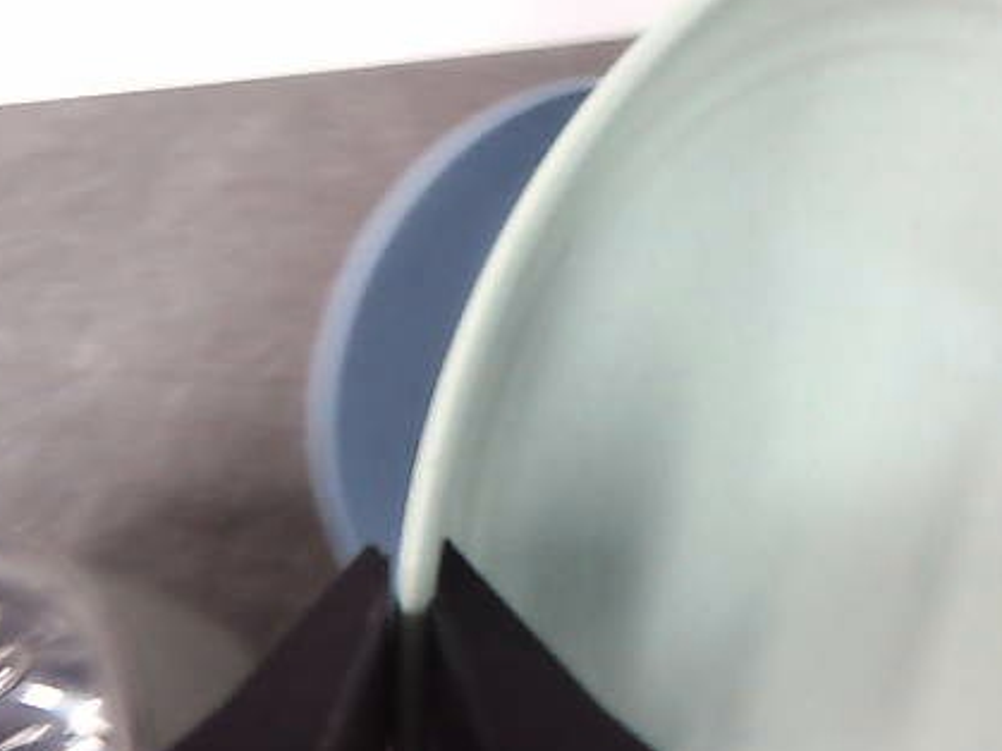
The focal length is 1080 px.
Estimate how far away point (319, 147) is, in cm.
62.6
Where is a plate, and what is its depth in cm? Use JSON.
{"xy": [402, 283], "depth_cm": 32.0}
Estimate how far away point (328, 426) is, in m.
0.313
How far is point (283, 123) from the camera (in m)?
0.650
